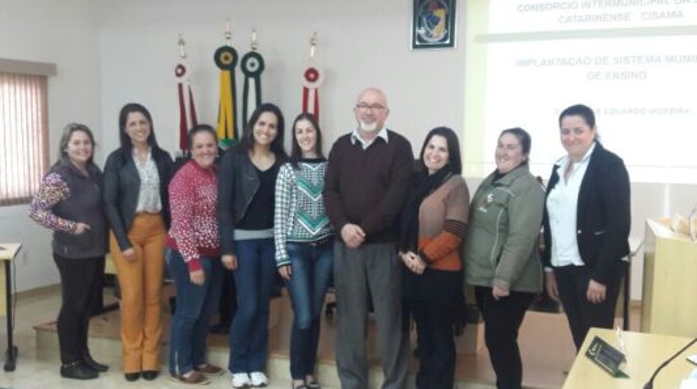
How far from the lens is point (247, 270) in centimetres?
390

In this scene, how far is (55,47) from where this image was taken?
6491 millimetres

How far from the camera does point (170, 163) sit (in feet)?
13.9

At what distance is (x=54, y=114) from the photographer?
6502 millimetres

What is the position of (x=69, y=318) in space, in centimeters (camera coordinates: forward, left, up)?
(417, 155, -69)

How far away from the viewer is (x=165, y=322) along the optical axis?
4.97 metres

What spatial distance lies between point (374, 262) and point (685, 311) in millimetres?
1438

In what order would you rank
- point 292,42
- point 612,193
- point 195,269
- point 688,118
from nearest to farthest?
1. point 612,193
2. point 195,269
3. point 688,118
4. point 292,42

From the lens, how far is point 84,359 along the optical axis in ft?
14.1

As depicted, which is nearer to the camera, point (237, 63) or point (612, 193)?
point (612, 193)

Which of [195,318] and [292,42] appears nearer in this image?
[195,318]

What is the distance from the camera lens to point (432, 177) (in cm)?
352

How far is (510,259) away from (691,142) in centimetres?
274

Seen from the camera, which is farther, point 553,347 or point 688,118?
point 688,118

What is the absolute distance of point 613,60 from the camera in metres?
5.50

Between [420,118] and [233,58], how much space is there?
1665 mm

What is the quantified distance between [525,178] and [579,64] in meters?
2.53

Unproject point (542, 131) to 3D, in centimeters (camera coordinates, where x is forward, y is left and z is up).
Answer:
(571, -142, 46)

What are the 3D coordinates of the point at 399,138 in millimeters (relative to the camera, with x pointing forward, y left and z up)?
(3665, -241, 266)

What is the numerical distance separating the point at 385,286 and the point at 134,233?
4.65 ft

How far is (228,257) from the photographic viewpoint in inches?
152

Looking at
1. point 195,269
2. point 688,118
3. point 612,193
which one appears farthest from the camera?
point 688,118

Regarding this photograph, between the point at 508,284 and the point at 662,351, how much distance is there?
0.94 metres
